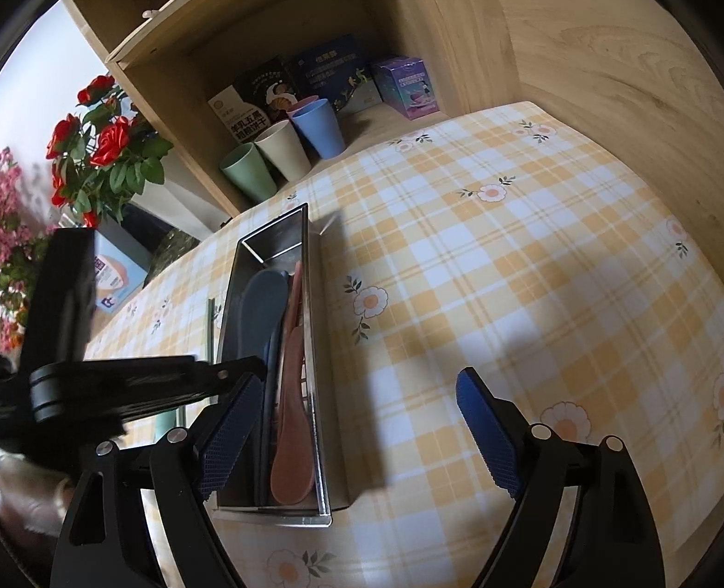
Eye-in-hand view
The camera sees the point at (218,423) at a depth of 7.6 centimeters.
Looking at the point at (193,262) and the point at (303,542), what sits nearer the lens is the point at (303,542).
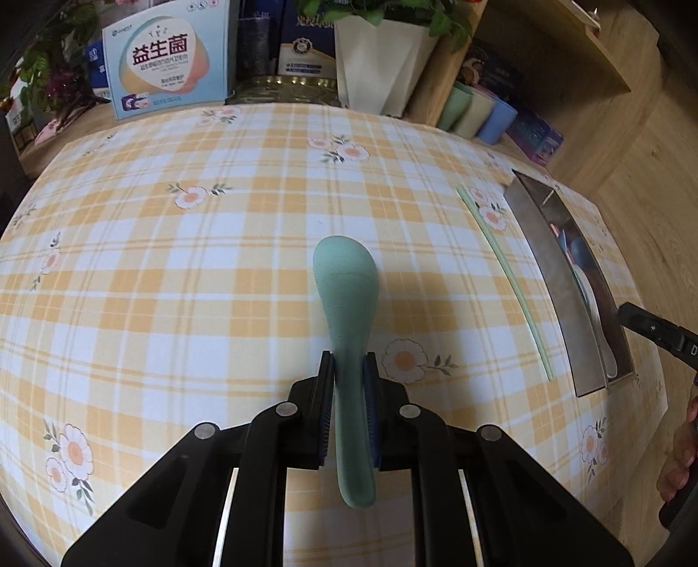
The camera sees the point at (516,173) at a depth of 26.9 centimeters.
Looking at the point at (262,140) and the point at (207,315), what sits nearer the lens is the point at (207,315).
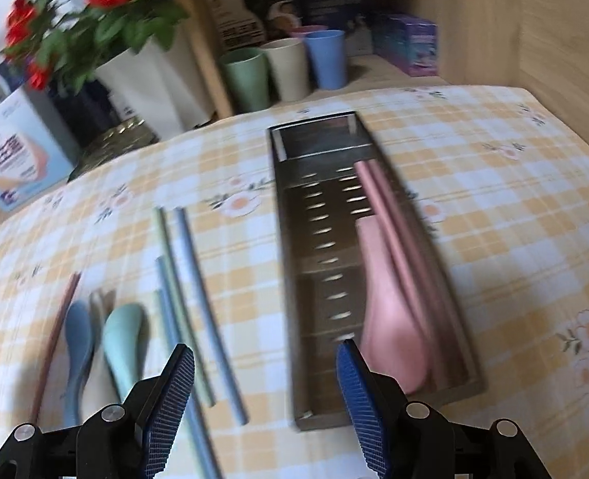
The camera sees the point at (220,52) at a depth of 49.3 centimeters.
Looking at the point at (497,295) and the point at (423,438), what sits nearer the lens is the point at (423,438).
